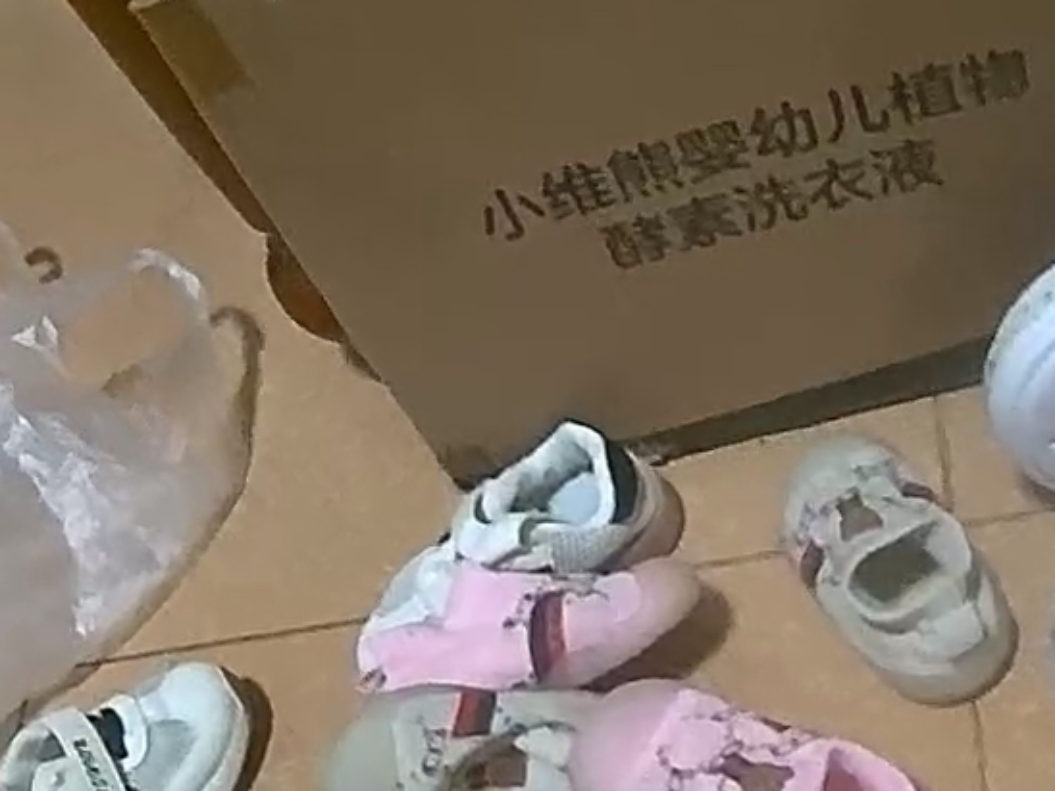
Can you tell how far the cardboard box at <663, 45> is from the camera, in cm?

About 48.0 cm.

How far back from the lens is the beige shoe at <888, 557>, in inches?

About 21.8 in.

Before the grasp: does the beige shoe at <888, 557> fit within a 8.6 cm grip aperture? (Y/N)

Y.

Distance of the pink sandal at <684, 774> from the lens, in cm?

About 49.5 cm.

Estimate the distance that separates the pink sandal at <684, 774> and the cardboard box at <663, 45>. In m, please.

About 0.255 m.

